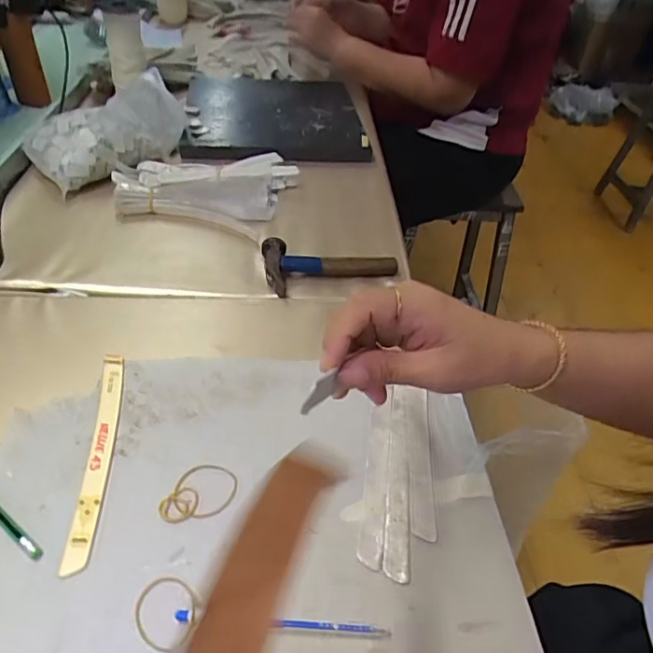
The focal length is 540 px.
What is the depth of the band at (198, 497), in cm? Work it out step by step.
Endpoints: (225, 468), (169, 523)
Physical size ≈ 6.1 cm
Size in the image = sqrt((225 - 169)^2 + (523 - 468)^2) = 78 px
Depth = focal length * physical size / size in the image = 540 * 6.1 / 78 = 42.2 cm
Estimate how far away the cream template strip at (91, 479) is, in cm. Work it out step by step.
Endpoints: (117, 355), (71, 576)
Physical size ≈ 18.6 cm
Size in the image = sqrt((117 - 71)^2 + (576 - 355)^2) = 226 px
Depth = focal length * physical size / size in the image = 540 * 18.6 / 226 = 44.4 cm
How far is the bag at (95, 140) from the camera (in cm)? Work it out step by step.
Endpoints: (40, 171), (179, 103)
Physical size ≈ 22.3 cm
Size in the image = sqrt((179 - 40)^2 + (171 - 103)^2) = 155 px
Depth = focal length * physical size / size in the image = 540 * 22.3 / 155 = 77.7 cm
